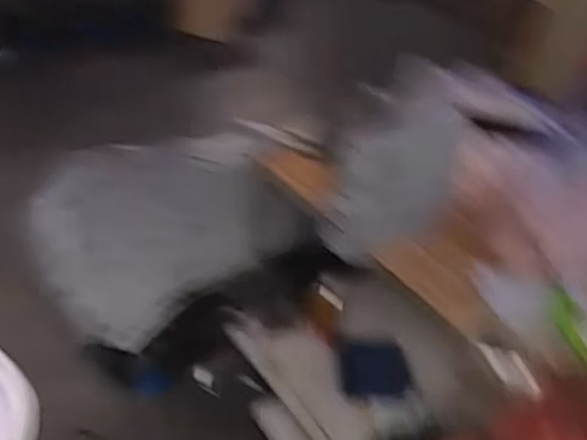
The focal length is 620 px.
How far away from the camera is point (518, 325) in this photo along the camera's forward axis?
1040 millimetres

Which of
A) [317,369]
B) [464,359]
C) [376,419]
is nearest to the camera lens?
[464,359]

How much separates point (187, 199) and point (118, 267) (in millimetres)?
231

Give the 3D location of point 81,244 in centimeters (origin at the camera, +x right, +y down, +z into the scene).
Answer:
(-49.8, 5.7, 146.2)

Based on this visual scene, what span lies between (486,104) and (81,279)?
3.146ft

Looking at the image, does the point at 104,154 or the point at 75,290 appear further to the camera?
the point at 104,154

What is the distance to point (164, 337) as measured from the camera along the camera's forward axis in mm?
1387

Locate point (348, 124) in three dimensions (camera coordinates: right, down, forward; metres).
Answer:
(0.116, -0.200, 1.305)

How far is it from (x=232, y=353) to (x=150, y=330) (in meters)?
0.261

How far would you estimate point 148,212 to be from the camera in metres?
1.471

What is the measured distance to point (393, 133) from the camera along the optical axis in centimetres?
126.0

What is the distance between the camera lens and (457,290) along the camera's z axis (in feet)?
3.651

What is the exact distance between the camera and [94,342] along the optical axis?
139.0 cm

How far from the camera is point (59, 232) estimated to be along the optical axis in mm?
1485

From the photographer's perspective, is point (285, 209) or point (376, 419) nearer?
point (376, 419)

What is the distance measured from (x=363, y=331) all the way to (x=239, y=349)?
0.337m

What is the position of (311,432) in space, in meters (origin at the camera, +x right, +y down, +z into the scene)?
(0.039, 0.469, 1.371)

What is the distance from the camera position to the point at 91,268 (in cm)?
142.4

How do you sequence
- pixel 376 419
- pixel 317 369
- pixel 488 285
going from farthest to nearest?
pixel 317 369
pixel 376 419
pixel 488 285

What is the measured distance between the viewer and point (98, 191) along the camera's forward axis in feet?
4.986

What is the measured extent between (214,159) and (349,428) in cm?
78.3

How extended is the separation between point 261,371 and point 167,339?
244 mm
